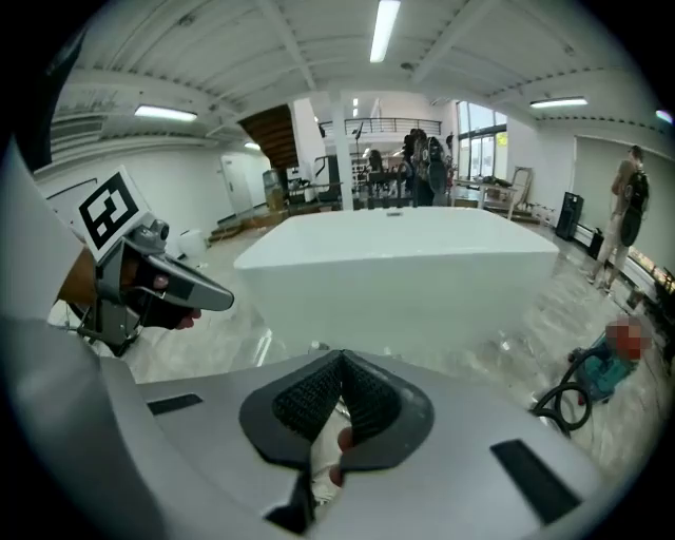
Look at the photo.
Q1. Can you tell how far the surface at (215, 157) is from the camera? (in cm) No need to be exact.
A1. 345 centimetres

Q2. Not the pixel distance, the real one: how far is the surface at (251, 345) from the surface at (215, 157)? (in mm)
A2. 5710 millimetres

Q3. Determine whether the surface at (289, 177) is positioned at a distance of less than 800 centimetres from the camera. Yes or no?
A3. yes

